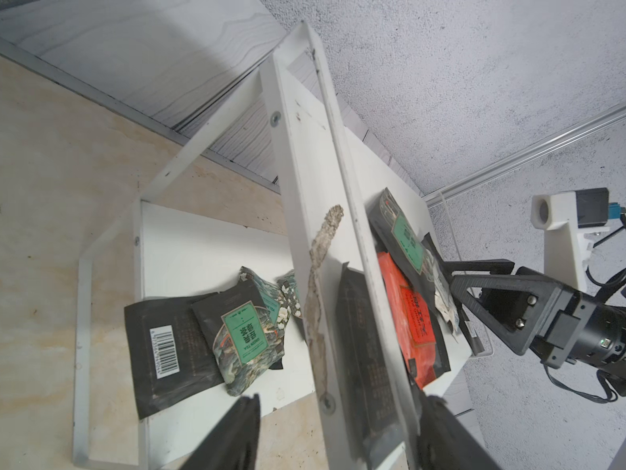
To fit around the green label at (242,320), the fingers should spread 0.031 m.
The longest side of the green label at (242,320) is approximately 0.048 m.
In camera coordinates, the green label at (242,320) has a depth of 0.260 m.
